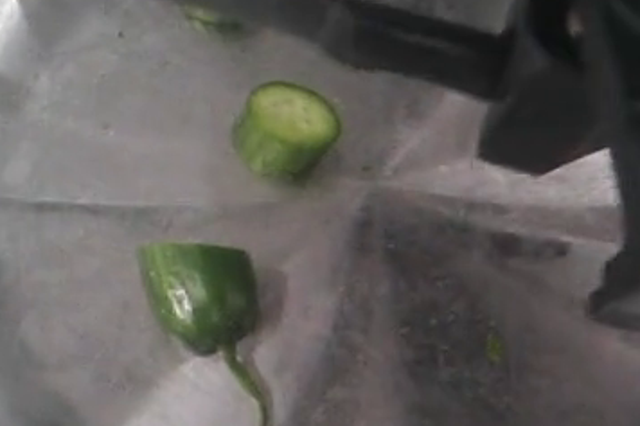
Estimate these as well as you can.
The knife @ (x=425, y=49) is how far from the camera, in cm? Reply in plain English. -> Maybe 17.5 centimeters.
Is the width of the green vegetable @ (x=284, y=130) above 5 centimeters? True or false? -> false
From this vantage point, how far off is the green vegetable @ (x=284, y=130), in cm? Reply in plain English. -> Looks like 25.3 centimeters.
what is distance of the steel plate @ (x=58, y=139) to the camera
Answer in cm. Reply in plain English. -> Close to 25.6 centimeters.
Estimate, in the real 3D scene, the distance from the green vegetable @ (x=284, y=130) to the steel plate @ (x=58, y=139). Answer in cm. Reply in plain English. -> Close to 6.6 centimeters.
